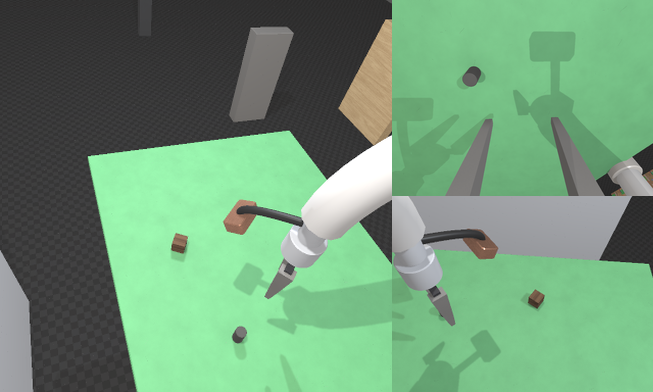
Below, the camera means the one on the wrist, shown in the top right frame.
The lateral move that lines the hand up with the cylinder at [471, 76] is 7.8 centimeters left.
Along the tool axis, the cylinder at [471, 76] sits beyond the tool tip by 9.7 centimeters.
